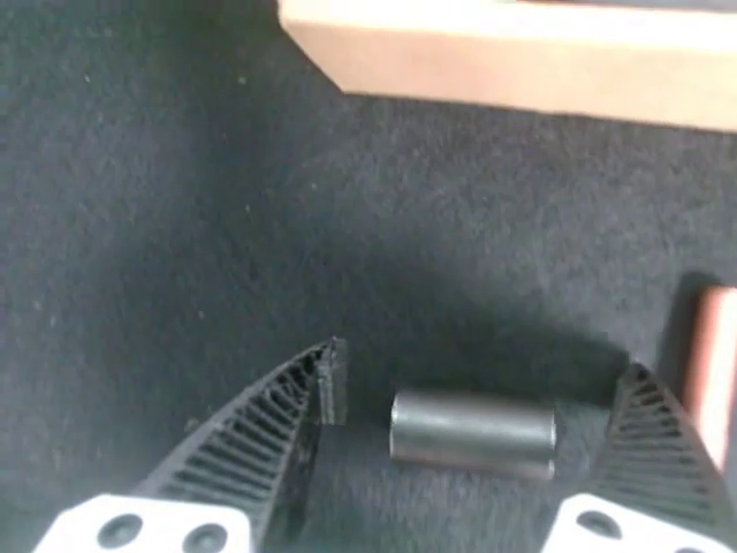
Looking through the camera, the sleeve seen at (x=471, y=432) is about 128 mm away.
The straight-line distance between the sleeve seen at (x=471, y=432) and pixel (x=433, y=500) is 26 mm.
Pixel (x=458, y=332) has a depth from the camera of 143 mm.
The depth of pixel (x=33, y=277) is 177 mm.
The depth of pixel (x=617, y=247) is 134 mm.
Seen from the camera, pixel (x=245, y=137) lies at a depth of 162 mm.
